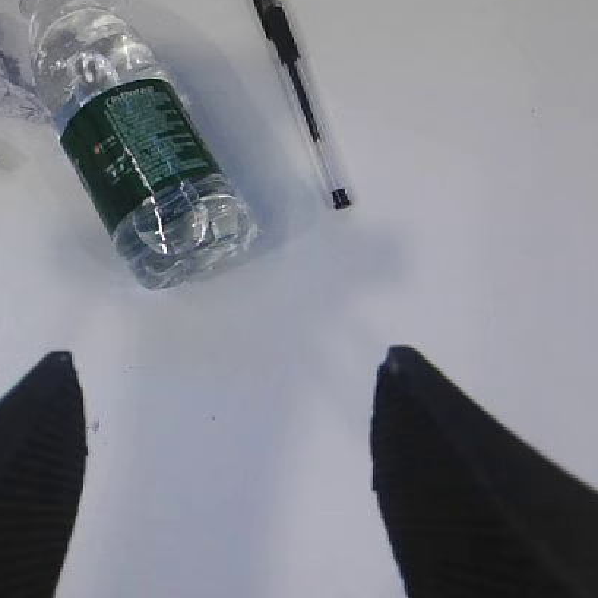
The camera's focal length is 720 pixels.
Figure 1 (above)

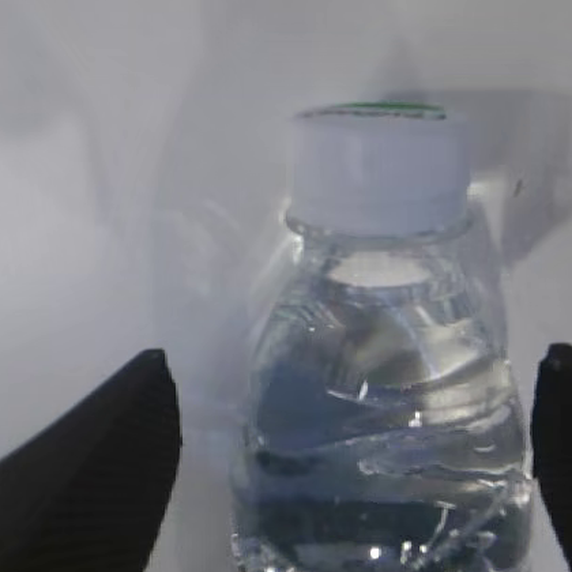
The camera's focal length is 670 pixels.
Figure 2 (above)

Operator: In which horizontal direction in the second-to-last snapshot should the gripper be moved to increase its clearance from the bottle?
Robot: right
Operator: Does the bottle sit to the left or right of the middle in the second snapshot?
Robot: right
